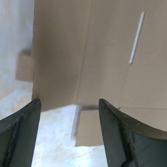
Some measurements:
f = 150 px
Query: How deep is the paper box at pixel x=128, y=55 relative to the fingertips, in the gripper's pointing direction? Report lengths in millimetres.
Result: 64 mm
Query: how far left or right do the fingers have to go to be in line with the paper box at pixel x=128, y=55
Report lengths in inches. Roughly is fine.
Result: right by 3 in
